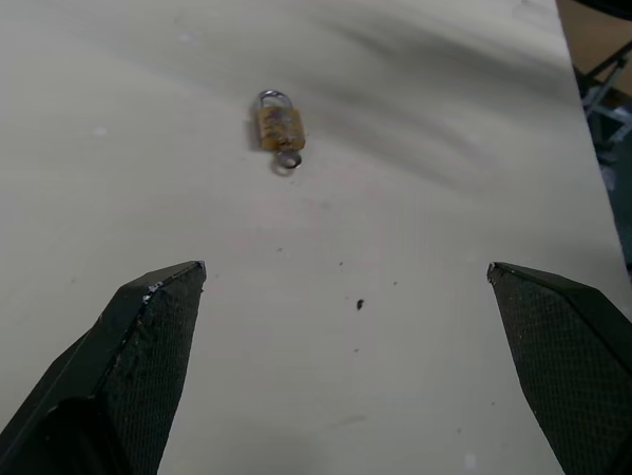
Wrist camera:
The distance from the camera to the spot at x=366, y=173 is 21 centimeters.
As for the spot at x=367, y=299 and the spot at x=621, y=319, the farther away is the spot at x=367, y=299.
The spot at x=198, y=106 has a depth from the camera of 20 centimeters.
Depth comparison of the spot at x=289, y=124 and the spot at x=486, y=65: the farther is the spot at x=486, y=65.
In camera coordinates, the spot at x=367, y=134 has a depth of 23 centimeters.
